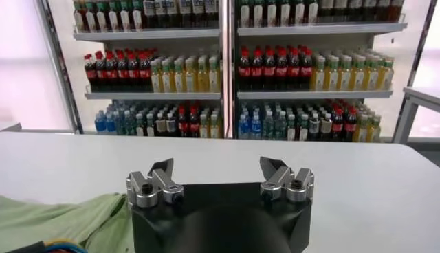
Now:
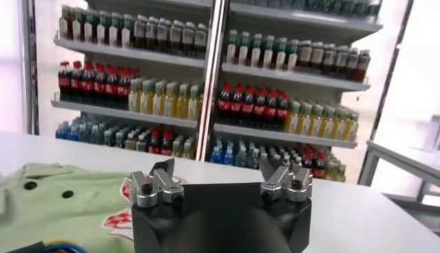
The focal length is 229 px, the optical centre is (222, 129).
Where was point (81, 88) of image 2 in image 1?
[107, 77]
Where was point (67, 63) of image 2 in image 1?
[90, 56]
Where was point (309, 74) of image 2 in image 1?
[333, 23]
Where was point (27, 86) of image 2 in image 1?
[61, 82]
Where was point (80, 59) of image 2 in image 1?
[100, 49]
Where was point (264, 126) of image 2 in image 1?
[289, 87]
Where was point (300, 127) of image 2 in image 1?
[327, 83]
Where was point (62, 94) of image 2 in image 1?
[92, 86]
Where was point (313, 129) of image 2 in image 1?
[341, 83]
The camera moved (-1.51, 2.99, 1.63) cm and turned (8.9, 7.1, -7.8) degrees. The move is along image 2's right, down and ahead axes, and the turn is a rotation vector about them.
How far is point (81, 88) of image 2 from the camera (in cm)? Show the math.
Same point in image 1: (107, 77)
Lens distortion: small
Without the rotation = (107, 77) rotated by (-8.9, -7.1, 7.8) degrees = (79, 93)
Shift in y = 93 − 88 = 5 px, too small to triangulate
Depth by eye ≈ 137.0 cm
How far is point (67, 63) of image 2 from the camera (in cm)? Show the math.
Same point in image 1: (90, 56)
Lens distortion: small
Without the rotation = (90, 56) rotated by (-8.9, -7.1, 7.8) degrees = (66, 70)
Shift in y = 70 − 63 = 7 px, too small to triangulate
Depth by eye ≈ 140.0 cm
